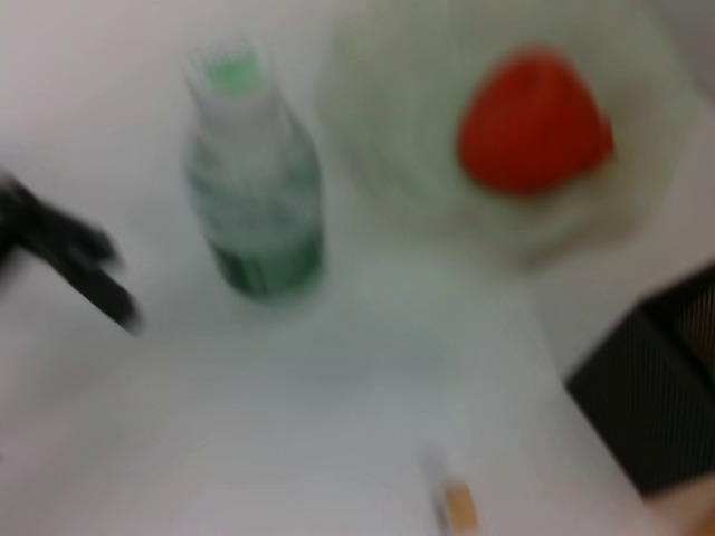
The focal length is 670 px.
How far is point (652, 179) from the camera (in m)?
0.419
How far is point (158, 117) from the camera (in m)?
0.455
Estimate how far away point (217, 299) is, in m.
0.385
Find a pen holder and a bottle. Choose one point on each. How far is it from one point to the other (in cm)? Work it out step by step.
Pen holder: at (660, 391), depth: about 27.6 cm
Bottle: at (251, 201), depth: about 28.1 cm
Offset across the image: about 18.4 cm
Depth offset = 28.1 - 27.6 = 0.5 cm
Distance = sqrt(offset across the image^2 + depth offset^2) = sqrt(18.4^2 + 0.5^2) = 18.4 cm
